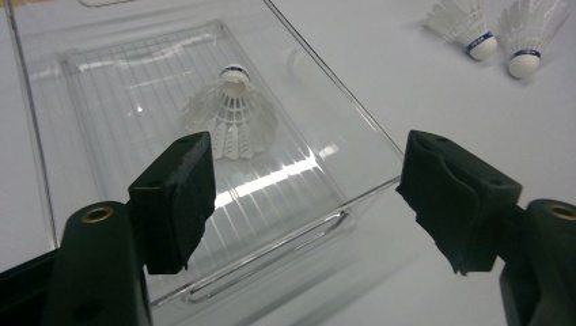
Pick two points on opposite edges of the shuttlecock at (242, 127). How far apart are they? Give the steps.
Real span ≈ 6.7 cm
Opposite edges: (205, 88), (264, 151)
Span in the image = √((264 - 205)² + (151 - 88)²) = 86 px
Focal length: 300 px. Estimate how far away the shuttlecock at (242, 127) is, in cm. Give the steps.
Depth = focal length · real span / span in the image = 300 · 6.7 / 86 = 23.4 cm
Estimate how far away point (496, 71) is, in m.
0.330
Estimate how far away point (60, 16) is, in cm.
28.6
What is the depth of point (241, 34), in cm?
30.5
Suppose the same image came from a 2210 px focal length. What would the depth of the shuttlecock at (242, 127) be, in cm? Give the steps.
Depth = focal length · real span / span in the image = 2210 · 6.7 / 86 = 172.2 cm
